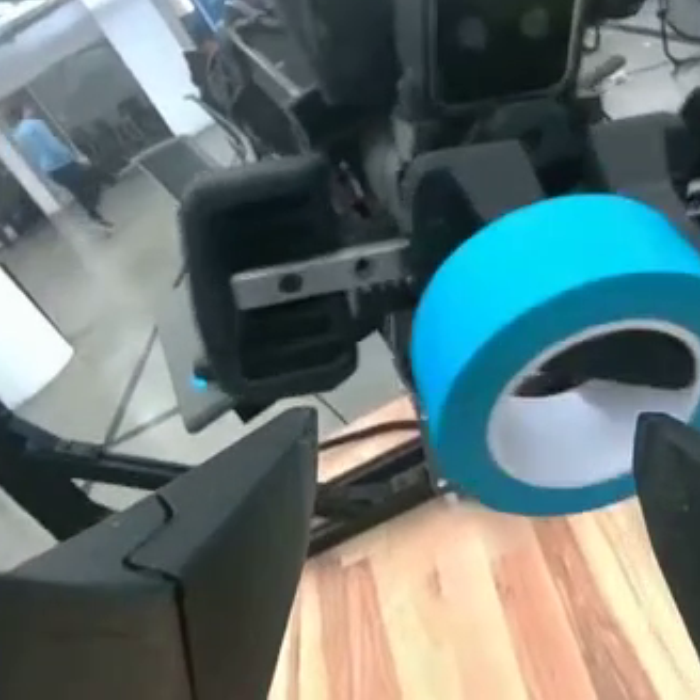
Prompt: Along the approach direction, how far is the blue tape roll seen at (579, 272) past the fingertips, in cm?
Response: Approximately 1.0 cm

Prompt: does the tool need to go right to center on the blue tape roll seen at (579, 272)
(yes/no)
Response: Yes

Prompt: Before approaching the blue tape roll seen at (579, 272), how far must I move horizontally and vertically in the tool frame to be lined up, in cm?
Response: 1.6 cm to the right and 2.4 cm up

